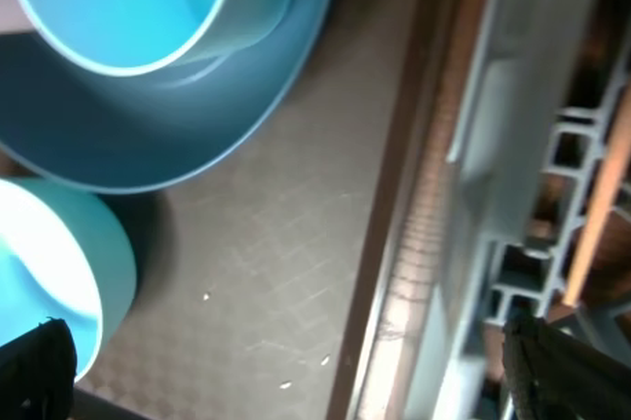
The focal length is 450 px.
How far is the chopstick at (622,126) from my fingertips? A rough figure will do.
Approx. 6 inches.

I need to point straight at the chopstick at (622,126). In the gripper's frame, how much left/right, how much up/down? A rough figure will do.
Right: 5 inches, up: 1 inch.

